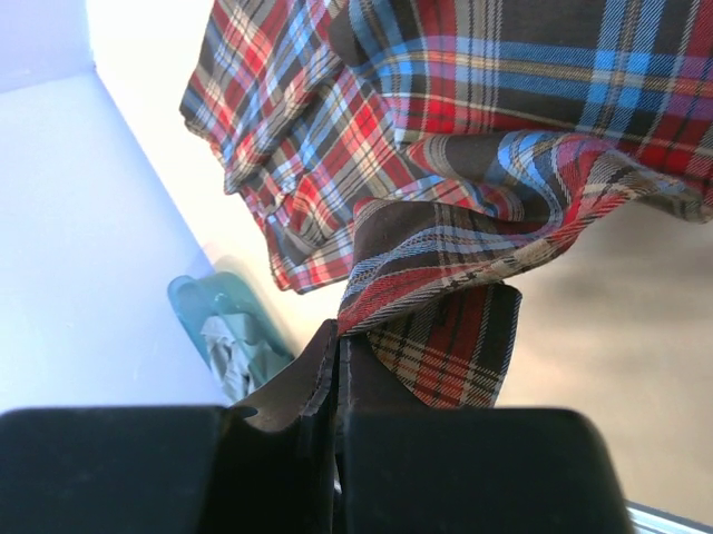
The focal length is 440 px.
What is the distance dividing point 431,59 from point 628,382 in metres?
0.218

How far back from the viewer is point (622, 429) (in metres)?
0.281

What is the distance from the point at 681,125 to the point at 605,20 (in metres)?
0.051

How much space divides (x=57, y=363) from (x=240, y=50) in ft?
2.129

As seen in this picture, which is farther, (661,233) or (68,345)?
(68,345)

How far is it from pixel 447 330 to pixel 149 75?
24.37 inches

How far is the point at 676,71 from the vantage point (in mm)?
164

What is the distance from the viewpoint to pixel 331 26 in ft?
0.719

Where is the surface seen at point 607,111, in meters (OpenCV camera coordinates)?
(0.107, -0.068, 0.187)

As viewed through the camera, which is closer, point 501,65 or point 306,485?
point 306,485

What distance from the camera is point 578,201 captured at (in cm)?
15.6

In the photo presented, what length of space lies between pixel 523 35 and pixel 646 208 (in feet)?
0.322

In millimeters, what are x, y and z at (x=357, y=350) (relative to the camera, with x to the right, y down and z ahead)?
(0, 20, 108)

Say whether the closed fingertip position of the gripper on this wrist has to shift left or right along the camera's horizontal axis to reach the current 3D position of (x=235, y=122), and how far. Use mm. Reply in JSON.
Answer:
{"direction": "left", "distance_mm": 123}

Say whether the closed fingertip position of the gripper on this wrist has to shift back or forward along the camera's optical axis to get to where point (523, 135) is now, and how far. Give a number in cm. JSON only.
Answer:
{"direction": "forward", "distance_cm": 5.1}

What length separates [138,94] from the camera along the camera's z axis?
67.5cm

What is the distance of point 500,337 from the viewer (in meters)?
0.152

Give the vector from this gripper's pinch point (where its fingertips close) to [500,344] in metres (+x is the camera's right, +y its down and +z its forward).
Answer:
(0.054, 0.006, 0.003)

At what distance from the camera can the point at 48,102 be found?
0.778 m

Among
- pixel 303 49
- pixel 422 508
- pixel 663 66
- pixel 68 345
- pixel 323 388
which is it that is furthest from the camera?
pixel 68 345

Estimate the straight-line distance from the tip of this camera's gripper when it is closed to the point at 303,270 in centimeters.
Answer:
34.9

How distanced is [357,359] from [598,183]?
0.109 m

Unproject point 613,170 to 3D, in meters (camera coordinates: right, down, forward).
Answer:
(0.087, -0.034, 0.149)

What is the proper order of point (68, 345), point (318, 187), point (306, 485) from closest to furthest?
1. point (306, 485)
2. point (318, 187)
3. point (68, 345)

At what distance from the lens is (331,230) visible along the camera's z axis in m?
0.408

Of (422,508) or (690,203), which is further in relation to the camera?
(690,203)

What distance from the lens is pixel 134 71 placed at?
0.643 m
